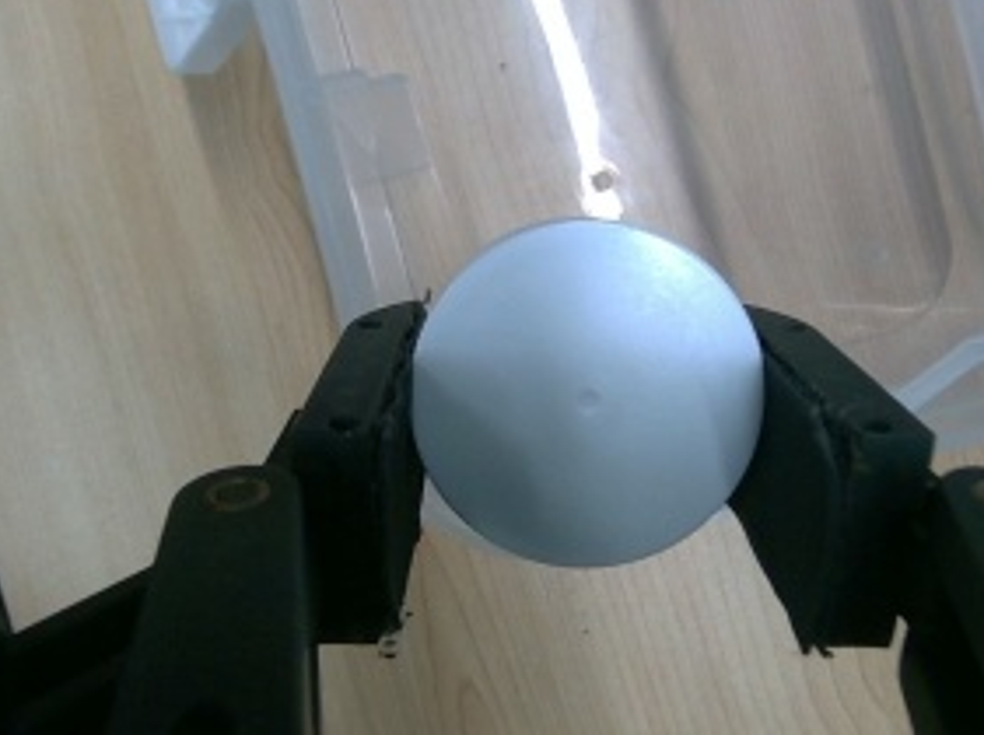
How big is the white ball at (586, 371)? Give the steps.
Physical span ≈ 4.0 cm
Edge pixels: (586, 218), (586, 565)
Apparent span = 565 - 218 = 347 px
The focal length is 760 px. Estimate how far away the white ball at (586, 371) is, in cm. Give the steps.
Distance = focal length × physical span / apparent span = 760 × 4.0 / 347 = 8.8 cm
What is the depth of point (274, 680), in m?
0.049
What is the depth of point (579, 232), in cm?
8.6
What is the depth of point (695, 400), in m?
0.086
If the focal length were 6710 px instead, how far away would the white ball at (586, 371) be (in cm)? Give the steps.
Distance = focal length × physical span / apparent span = 6710 × 4.0 / 347 = 77.3 cm
